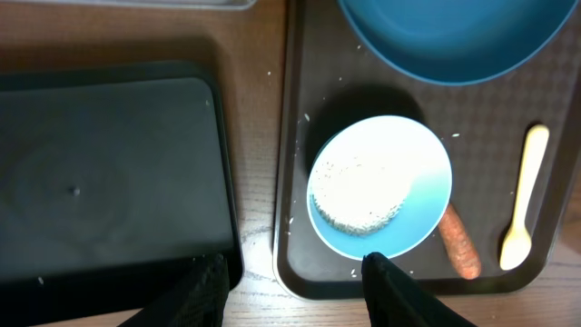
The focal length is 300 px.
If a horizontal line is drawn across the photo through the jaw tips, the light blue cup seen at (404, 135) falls above it.
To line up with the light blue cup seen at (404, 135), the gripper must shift right.
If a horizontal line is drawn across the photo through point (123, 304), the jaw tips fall above it.
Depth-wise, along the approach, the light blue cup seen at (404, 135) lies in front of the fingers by 157mm.
